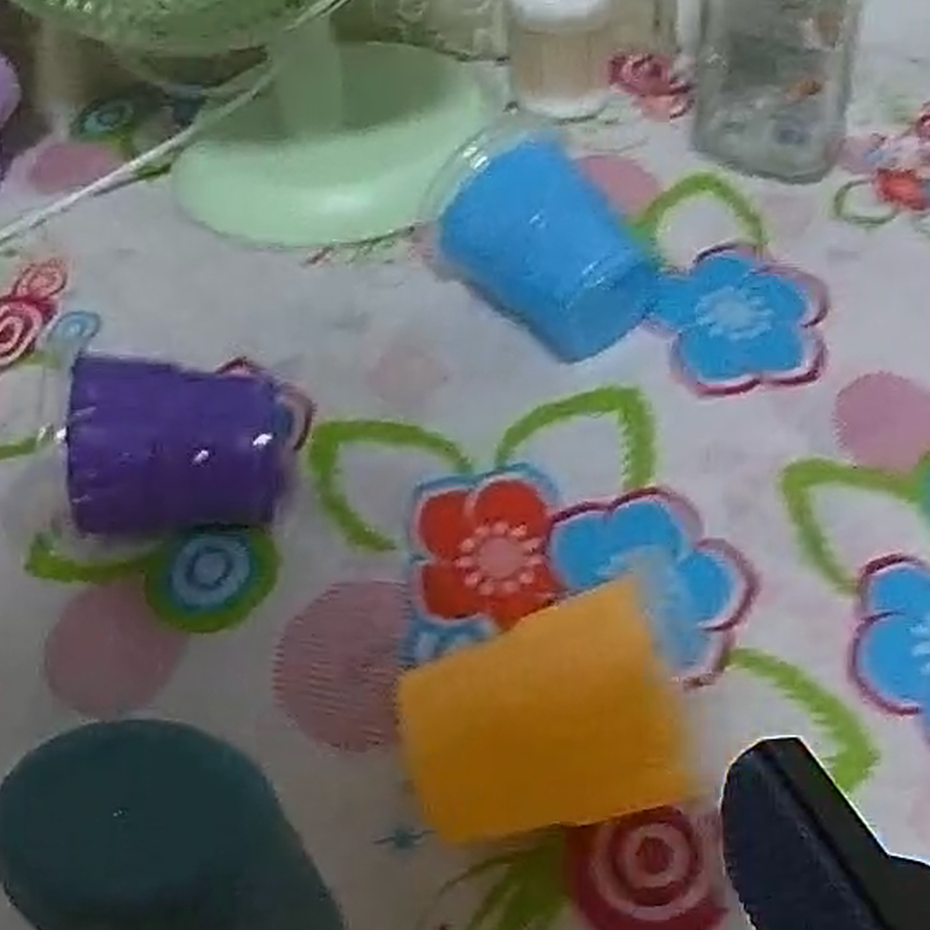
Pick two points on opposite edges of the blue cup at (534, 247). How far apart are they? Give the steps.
Physical size ≈ 6.3 cm
Opposite edges: (481, 292), (602, 193)
Size in the image = √((602 − 481)² + (292 − 193)²) = 156 px
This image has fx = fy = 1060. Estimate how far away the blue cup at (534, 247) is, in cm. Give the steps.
Depth = focal length × physical size / size in the image = 1060 × 6.3 / 156 = 42.8 cm
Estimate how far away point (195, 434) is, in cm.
35.2
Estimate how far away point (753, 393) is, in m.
0.393
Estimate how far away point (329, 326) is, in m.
0.455
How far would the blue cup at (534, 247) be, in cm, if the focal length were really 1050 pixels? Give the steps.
Depth = focal length × physical size / size in the image = 1050 × 6.3 / 156 = 42.4 cm
